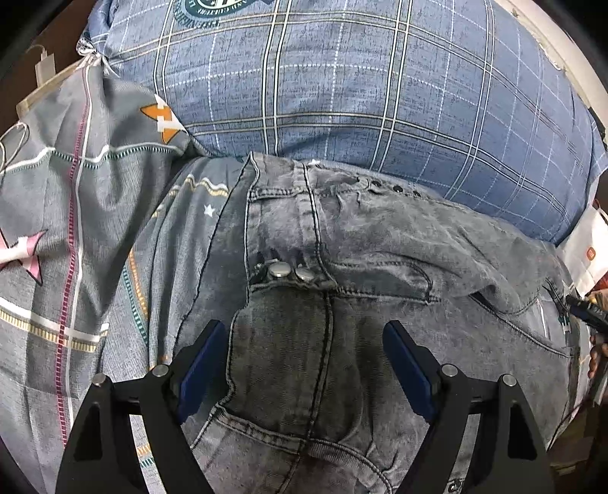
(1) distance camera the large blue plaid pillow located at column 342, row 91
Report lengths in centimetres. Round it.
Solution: 24 cm
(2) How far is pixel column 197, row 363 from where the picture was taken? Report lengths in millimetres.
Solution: 76 mm
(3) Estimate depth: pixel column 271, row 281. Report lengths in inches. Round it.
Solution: 6 in
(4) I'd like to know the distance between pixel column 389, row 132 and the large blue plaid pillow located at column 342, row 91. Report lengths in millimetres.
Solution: 86 mm
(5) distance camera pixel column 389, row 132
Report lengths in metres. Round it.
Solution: 0.27 m
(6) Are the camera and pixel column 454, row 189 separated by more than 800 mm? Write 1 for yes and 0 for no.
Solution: 0
